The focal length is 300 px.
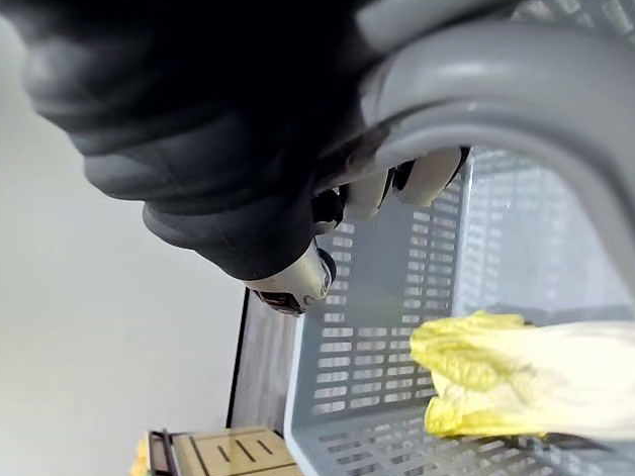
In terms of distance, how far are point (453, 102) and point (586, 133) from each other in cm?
1.9

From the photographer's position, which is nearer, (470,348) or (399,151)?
(399,151)

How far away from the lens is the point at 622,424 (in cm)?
19.8

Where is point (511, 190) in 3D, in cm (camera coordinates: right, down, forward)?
(18.8, -4.6, 30.5)

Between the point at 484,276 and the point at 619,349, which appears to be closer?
the point at 619,349

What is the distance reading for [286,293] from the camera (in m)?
0.098

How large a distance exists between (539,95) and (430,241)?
0.986 ft

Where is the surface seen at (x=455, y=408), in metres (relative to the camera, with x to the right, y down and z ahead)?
(0.120, 0.149, 0.264)

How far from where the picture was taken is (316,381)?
27.1 centimetres

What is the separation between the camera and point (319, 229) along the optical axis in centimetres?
11.8

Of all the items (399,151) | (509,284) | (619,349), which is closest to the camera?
(399,151)

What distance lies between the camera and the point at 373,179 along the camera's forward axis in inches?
4.08

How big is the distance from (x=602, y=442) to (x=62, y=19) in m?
0.346

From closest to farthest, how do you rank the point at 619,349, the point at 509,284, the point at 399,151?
the point at 399,151 < the point at 619,349 < the point at 509,284

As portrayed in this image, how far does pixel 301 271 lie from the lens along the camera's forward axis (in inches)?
3.62

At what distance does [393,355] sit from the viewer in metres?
0.307

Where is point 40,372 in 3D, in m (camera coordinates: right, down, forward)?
(-1.572, 0.764, 1.646)

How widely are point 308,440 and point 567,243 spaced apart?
0.276 metres

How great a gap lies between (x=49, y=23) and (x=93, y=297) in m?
2.324

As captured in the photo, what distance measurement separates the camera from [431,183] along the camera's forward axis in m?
0.109

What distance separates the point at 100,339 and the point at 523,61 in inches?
92.79

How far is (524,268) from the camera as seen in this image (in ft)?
0.964

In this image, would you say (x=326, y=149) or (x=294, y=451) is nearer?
(x=326, y=149)
